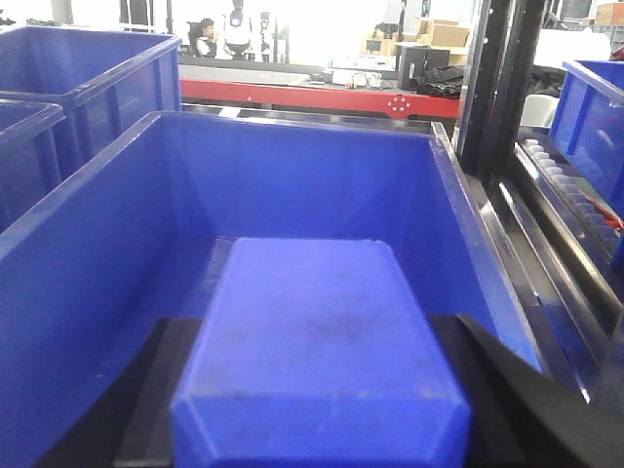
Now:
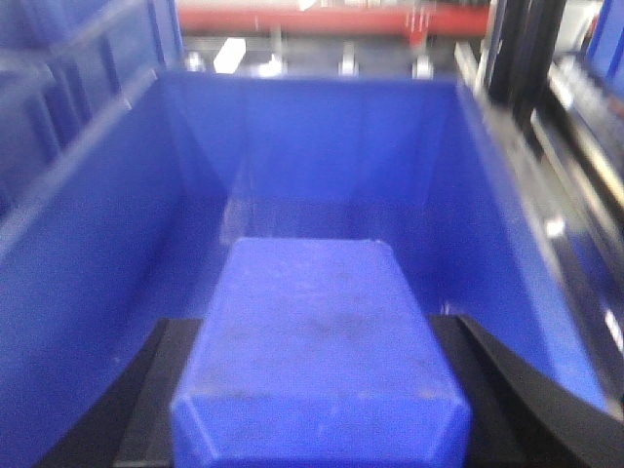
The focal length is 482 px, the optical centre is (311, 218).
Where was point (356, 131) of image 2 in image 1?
[340, 179]
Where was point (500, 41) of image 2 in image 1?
[470, 119]
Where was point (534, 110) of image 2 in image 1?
[501, 184]
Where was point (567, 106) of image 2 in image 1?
[531, 180]
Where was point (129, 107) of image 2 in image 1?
[135, 140]
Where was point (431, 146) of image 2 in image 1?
[408, 198]
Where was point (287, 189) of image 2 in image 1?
[272, 232]
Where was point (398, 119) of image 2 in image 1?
[378, 171]
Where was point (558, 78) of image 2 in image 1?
[522, 156]
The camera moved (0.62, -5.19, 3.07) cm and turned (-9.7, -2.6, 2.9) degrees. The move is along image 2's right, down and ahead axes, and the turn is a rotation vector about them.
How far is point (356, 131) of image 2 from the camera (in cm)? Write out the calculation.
Match in image 1: (340, 179)
Lens distortion: small
With the camera's turn undone = (340, 179) rotated by (9.7, 2.6, -2.9) degrees = (359, 93)
Parallax in y = 93 − 131 = -38 px
Pixels from centre = 93 − 218 = -125 px
Depth = (focal length × move down − pixels from centre × move ahead) / parallax = (482 × (-5.19) − (-125) × 3.07) / (-38) = (-2501.58 − (-383.75)) / (-38) = -2117.83 / (-38) = 55.7 cm
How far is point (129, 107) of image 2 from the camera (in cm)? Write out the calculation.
Match in image 1: (135, 140)
Lens distortion: small
With the camera's turn undone = (135, 140) rotated by (9.7, 2.6, -2.9) degrees = (147, 64)
Parallax in y = 64 − 107 = -43 px
Pixels from centre = 64 − 218 = -154 px
Depth = (focal length × move down − pixels from centre × move ahead) / parallax = (482 × (-5.19) − (-154) × 3.07) / (-43) = (-2501.58 − (-472.78)) / (-43) = -2028.8 / (-43) = 47.2 cm
